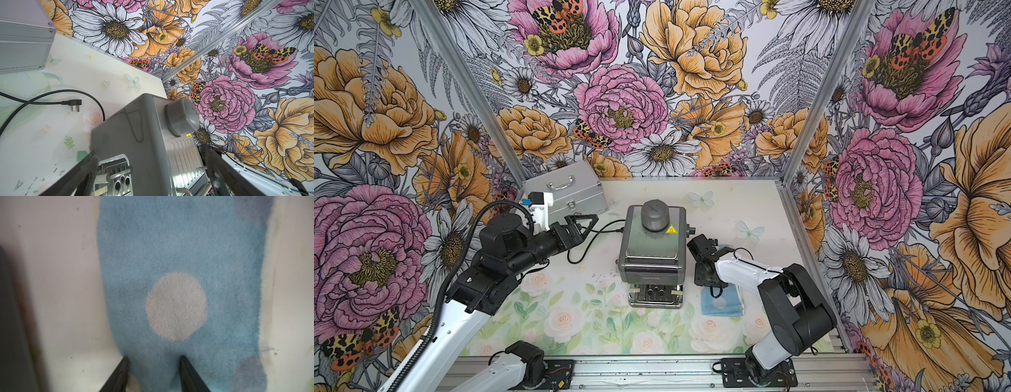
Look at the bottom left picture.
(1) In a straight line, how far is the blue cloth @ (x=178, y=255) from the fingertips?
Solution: roughly 8 cm
